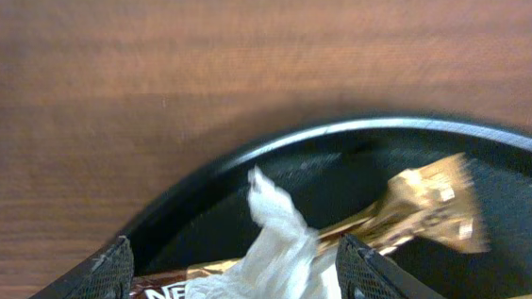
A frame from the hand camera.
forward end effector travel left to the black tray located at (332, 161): 7.7 cm
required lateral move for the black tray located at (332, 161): right
